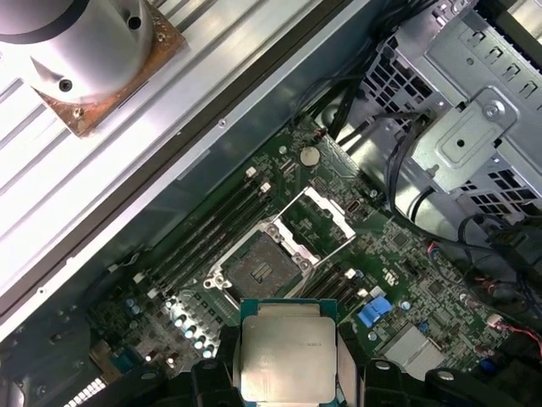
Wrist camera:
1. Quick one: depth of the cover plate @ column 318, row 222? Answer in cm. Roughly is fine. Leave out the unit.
34
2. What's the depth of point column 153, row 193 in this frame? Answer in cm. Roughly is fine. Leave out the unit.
19
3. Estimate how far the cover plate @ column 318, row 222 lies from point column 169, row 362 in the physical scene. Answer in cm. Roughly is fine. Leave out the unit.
20
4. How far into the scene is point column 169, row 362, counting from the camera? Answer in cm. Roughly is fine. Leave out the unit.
32
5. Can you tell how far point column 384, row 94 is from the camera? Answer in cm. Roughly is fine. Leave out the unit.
33
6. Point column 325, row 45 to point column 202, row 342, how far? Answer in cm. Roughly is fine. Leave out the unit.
28
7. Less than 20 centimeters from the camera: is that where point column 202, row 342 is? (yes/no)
No
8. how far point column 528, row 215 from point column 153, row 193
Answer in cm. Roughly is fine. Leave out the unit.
30
